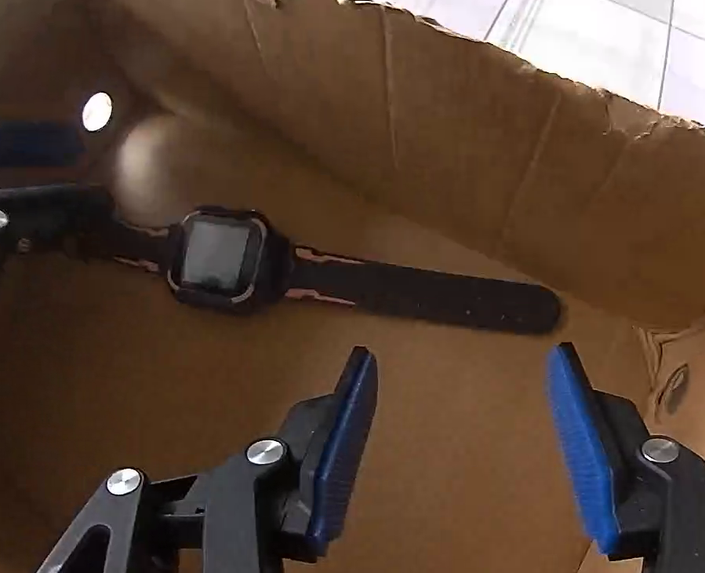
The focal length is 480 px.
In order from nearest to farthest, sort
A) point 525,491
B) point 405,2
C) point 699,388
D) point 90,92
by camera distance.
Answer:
point 699,388 < point 525,491 < point 90,92 < point 405,2

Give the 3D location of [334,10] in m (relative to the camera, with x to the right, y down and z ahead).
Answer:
(-0.008, -0.069, 0.110)

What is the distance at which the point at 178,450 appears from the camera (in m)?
0.187

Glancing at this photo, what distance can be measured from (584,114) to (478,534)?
14.9cm

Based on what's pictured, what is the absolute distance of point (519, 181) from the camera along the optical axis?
13.3 cm

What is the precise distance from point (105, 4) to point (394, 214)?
0.158m

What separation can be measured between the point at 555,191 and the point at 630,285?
52 mm

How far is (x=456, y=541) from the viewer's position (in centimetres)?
16.1

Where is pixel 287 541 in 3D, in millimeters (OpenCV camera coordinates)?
(-13, 41, 71)

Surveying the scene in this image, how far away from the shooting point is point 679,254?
11.9 centimetres

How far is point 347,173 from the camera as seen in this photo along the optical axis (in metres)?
0.192

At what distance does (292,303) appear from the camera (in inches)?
7.69

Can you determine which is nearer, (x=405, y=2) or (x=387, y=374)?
(x=387, y=374)

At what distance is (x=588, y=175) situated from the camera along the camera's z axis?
0.370ft

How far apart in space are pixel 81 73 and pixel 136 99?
0.135 ft

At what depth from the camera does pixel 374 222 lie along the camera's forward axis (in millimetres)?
199

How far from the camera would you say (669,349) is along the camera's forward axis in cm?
16.2

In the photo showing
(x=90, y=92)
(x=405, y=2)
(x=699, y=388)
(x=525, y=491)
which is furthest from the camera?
(x=405, y=2)

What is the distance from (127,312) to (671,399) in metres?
0.229

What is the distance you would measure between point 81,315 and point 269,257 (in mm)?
106

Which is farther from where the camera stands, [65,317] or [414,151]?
[65,317]

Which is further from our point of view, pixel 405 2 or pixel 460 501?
pixel 405 2

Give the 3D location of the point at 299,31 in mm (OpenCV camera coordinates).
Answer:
(-18, -71, 124)
